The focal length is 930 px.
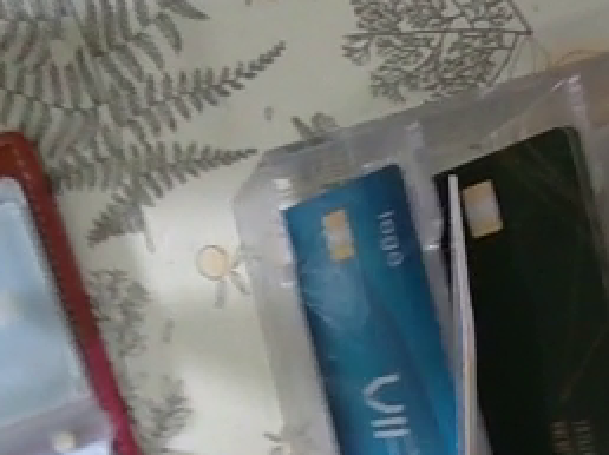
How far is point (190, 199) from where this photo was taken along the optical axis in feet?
0.813

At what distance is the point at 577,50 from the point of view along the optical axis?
23.1cm

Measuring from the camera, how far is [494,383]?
0.634 feet

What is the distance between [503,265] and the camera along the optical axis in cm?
18.9

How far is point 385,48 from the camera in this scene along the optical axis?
24.0 centimetres

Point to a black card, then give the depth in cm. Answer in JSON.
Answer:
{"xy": [565, 340], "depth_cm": 18.0}

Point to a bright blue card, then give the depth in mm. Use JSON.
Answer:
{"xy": [367, 357], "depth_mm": 208}

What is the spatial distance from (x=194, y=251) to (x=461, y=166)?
3.28 inches

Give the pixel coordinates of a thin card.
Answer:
(463, 401)

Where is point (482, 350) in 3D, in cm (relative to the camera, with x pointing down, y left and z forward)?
(2.6, -3.8, 19.5)

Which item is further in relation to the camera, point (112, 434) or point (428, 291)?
point (112, 434)

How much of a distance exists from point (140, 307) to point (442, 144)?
96 millimetres

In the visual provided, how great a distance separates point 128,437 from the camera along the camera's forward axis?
245 millimetres

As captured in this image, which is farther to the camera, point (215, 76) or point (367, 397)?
point (215, 76)

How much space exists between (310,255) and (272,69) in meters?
0.055

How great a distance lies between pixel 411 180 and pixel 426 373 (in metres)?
0.041

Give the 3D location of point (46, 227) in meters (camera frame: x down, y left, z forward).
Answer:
(0.000, 0.065, 0.250)

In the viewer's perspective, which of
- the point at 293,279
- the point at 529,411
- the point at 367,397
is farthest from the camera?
the point at 293,279

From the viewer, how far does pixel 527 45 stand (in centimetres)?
23.3

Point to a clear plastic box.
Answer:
(293, 192)

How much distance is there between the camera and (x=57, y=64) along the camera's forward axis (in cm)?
25.7
